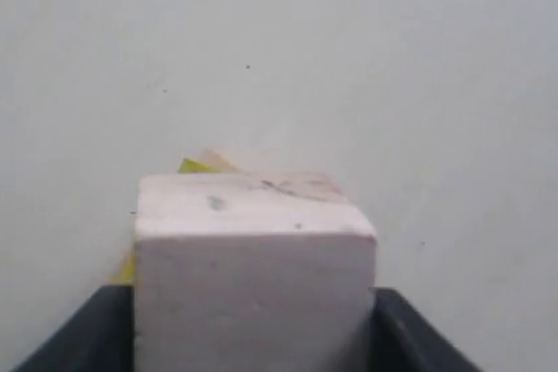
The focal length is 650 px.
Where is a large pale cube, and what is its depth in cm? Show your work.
Location: (255, 264)
Edge pixels: (135, 312), (369, 312)
Size in the image = 369 - 135 = 234 px
Physical size ≈ 3.8 cm
Depth = focal length × physical size / size in the image = 650 × 3.8 / 234 = 10.6 cm
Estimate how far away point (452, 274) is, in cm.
36.6
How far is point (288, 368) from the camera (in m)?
0.108
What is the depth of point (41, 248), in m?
0.358
